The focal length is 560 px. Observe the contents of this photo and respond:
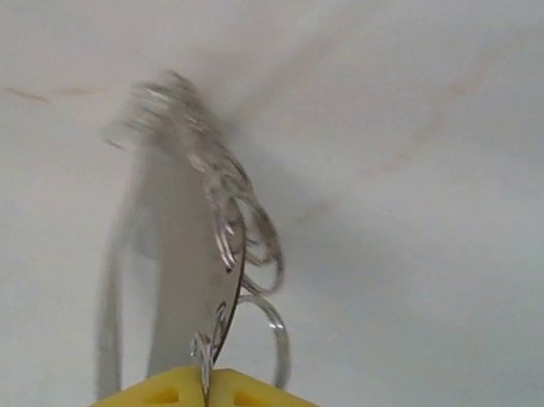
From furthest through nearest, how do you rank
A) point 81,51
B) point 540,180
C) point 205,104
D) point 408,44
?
point 81,51 → point 205,104 → point 408,44 → point 540,180

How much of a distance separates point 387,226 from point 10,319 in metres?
0.180

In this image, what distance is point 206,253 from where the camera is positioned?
8.70 inches

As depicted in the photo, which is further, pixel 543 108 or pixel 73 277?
pixel 73 277

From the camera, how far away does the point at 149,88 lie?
24.3 centimetres

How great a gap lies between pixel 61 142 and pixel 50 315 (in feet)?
0.269

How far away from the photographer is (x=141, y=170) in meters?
0.240

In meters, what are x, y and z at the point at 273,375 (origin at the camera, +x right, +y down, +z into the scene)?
(0.000, 0.063, 0.207)

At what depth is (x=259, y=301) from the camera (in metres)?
0.212

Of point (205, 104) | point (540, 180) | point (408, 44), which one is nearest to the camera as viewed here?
point (540, 180)

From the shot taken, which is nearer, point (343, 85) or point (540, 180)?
point (540, 180)

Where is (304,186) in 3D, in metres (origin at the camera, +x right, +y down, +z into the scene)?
(0.012, -0.006, 0.213)

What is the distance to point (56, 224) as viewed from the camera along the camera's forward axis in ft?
0.831

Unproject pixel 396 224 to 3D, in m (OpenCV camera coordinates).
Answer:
(0.043, 0.007, 0.200)

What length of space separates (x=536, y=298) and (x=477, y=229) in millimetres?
27

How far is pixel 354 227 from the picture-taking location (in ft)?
0.670

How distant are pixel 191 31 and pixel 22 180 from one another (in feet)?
0.367

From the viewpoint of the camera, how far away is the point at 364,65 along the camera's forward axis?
21.2 centimetres

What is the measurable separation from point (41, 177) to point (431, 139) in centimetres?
17.7

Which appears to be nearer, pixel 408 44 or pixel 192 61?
pixel 408 44

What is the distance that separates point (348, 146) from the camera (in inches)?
8.25

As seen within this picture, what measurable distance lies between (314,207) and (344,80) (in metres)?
0.050

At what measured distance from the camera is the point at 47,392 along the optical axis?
0.240m
